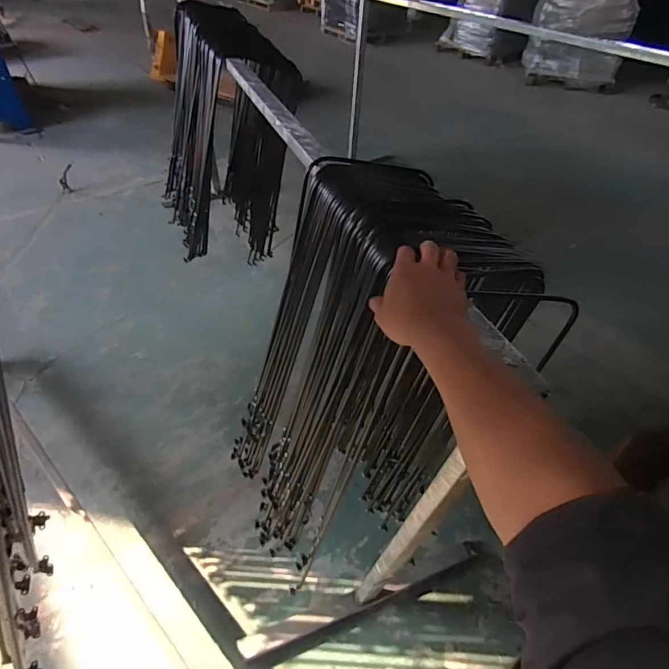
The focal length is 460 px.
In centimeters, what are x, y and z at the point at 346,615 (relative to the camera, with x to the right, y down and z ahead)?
(3.5, 84.5, 137.0)

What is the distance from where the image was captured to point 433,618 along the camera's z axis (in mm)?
1358

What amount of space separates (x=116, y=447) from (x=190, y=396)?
1.154 ft

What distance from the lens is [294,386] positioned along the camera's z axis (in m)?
1.150

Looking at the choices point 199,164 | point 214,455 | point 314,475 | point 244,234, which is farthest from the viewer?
point 244,234

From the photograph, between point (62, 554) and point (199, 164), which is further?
point (199, 164)

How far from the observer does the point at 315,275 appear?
1.001m

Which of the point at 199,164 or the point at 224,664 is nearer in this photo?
the point at 224,664

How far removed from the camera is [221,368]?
2.044 m

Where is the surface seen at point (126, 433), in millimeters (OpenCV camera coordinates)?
(-866, 411, 1897)

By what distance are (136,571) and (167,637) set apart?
22.4 centimetres

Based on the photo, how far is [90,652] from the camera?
50.50 inches

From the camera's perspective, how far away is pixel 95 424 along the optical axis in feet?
6.126

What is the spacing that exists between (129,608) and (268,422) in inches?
28.69

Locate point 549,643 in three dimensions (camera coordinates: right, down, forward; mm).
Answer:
(122, 174, 257)

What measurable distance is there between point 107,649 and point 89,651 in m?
0.051

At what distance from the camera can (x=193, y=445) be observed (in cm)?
173.7

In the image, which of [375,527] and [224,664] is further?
[375,527]

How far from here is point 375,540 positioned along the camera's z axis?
4.915 feet

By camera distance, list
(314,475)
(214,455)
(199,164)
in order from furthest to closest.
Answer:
1. (199,164)
2. (214,455)
3. (314,475)

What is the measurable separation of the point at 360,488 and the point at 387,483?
9.67 inches

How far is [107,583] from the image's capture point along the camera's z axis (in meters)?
1.399

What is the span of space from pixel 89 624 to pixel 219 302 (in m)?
1.401
